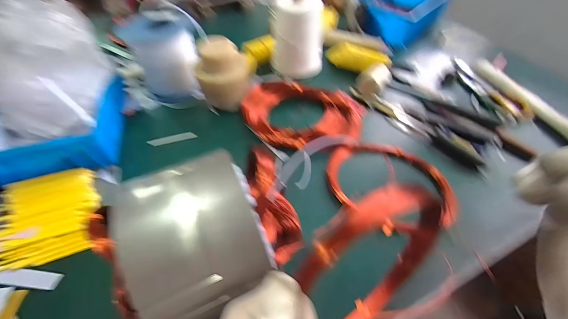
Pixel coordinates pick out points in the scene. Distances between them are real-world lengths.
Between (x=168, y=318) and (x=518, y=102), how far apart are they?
2.499 feet

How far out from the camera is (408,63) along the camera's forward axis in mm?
694

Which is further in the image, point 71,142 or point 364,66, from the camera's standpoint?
point 364,66

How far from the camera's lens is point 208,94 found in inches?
21.30

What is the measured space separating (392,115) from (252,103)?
0.303 meters

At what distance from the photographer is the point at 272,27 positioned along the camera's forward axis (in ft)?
1.901

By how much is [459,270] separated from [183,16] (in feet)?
2.294

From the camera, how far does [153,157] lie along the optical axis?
0.514 meters

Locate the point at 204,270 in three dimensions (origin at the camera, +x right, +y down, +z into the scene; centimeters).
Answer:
(-6.9, 9.6, 22.0)

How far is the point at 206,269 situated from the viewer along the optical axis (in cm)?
22.2

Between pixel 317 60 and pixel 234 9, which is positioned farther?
pixel 234 9

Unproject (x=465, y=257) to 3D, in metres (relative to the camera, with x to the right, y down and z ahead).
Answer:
(0.268, 0.145, 0.374)

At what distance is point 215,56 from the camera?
48.7 cm

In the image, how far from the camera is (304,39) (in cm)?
58.2

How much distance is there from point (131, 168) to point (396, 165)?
50.5cm

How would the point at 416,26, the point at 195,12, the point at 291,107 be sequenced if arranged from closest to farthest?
the point at 291,107, the point at 416,26, the point at 195,12

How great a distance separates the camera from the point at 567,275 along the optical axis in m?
0.124

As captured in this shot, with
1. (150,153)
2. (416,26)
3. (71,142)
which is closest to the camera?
(71,142)

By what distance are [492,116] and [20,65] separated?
35.78 inches

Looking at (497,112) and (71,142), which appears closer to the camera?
(71,142)

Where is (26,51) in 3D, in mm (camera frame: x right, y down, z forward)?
(-411, -172, 404)

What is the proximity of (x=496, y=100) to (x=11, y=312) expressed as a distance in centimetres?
92.9

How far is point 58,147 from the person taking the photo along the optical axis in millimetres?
418
